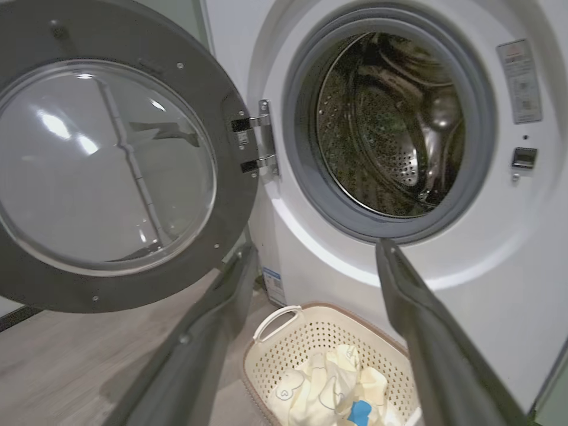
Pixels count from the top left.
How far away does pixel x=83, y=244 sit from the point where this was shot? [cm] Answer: Approximately 44.8 centimetres
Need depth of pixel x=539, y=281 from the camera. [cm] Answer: Approximately 30.8 centimetres
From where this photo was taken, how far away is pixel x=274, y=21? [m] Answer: Approximately 0.434 metres
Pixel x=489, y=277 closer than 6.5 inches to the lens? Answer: No
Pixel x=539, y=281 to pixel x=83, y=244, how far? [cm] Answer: Approximately 61.2 centimetres
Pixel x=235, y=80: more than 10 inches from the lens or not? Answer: Yes
